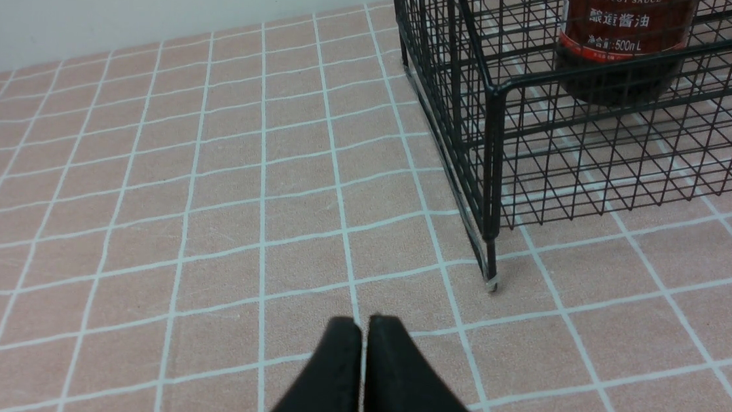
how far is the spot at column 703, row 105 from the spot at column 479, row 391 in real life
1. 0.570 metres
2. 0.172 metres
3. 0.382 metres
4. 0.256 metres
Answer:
4. 0.256 metres
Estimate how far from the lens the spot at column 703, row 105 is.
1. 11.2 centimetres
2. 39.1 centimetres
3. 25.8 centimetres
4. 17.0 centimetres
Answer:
2. 39.1 centimetres
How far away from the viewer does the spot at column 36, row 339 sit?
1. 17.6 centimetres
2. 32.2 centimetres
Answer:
2. 32.2 centimetres
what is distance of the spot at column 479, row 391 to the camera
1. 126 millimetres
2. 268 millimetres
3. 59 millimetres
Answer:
2. 268 millimetres
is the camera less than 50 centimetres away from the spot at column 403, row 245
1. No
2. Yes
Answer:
2. Yes
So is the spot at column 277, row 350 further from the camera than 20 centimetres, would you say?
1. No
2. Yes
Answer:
2. Yes
